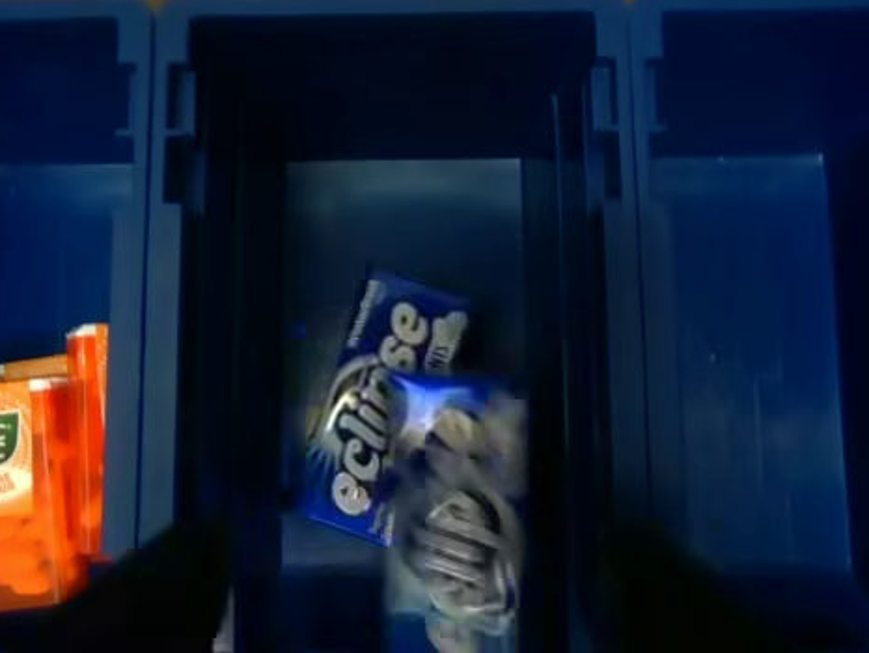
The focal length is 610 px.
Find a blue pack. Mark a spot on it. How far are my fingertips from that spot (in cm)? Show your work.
Where the fingertips would meet: pixel (423, 511), depth ≈ 9.9 cm
Blue pack: pixel (407, 333), depth ≈ 18.0 cm
Forward = object depth − fingertip depth = 18.0 − 9.9 = 8.1 cm
Right of the fingertips ≈ -0.5 cm
Down from the fingertips ≈ -2.8 cm
Straight-line distance = √(forward² + right² + down²) = √(8.1² + (-0.5)² + (-2.8)²) = 8.6 cm
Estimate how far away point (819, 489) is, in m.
0.194
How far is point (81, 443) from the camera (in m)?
0.174
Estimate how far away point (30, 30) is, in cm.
13.2
